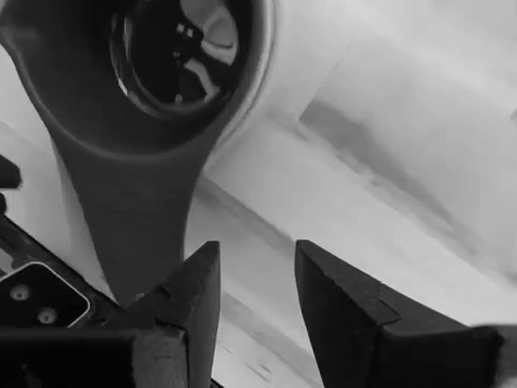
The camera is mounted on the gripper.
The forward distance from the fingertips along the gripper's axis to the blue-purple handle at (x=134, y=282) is 0.8 cm.
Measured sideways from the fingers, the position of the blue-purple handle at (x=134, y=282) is 4.4 cm to the left.
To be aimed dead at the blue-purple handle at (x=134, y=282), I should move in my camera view down.
